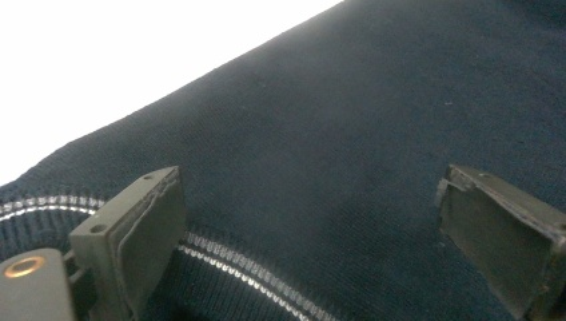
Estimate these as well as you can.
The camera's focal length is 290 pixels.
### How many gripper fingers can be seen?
Two

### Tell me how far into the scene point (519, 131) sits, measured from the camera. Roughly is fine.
About 0.17 meters.

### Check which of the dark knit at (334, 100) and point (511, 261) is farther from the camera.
The dark knit at (334, 100).

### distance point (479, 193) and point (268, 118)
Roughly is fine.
About 0.10 meters.

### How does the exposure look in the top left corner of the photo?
Very bright and washed out

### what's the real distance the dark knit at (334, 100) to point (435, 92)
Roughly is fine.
About 0.07 meters.

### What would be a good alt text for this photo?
A gripper's open jaws over dark navy fabric with a line of pale stitching, against a bright white background.

